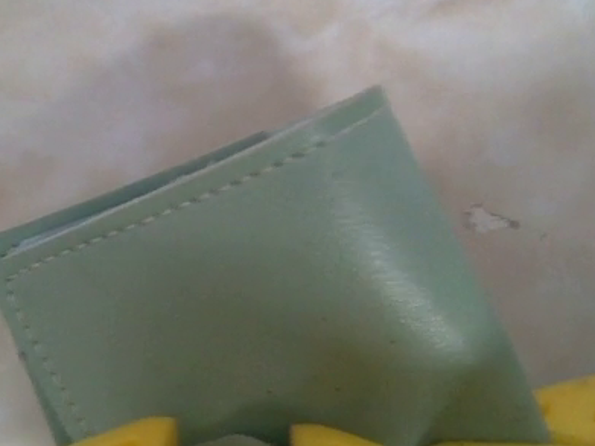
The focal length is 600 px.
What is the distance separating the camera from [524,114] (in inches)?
5.13

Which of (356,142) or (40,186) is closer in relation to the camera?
(356,142)

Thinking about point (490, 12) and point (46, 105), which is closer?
point (46, 105)

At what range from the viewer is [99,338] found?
0.09 metres

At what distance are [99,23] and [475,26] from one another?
0.07m

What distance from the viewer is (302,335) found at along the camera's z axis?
0.09 metres

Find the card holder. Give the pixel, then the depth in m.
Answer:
(253,303), 0.086 m

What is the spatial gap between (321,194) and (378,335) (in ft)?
0.07

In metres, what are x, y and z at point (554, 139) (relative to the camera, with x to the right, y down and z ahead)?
(0.054, -0.017, 0.132)

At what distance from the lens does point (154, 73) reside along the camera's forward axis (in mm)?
111

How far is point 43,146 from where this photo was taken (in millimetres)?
107

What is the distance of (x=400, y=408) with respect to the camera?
89mm

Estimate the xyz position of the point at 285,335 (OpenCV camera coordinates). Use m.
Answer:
(-0.002, 0.016, 0.086)

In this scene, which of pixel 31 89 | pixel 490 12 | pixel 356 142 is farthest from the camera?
pixel 490 12

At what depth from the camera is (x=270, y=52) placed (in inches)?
4.59

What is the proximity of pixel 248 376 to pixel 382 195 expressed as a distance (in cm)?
3.3

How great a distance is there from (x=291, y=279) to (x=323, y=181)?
0.01 m

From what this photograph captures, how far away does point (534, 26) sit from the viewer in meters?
0.13
